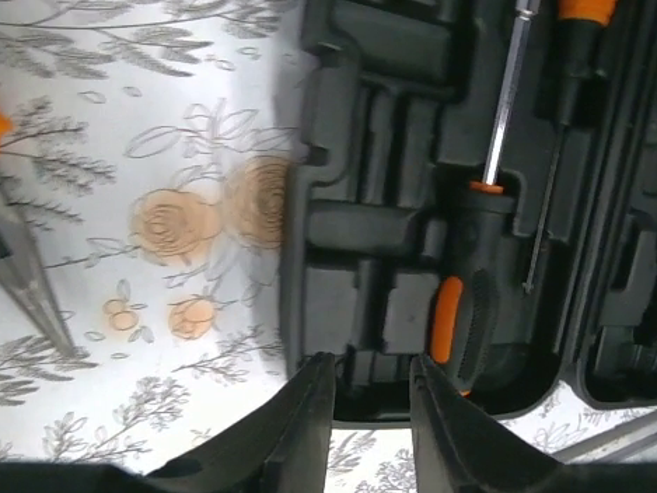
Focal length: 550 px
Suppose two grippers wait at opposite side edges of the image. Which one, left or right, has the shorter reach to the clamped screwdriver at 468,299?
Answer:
right
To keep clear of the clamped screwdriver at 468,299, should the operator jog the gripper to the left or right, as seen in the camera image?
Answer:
left
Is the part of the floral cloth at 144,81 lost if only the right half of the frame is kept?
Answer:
yes
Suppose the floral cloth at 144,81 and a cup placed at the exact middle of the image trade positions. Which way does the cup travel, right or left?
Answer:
left
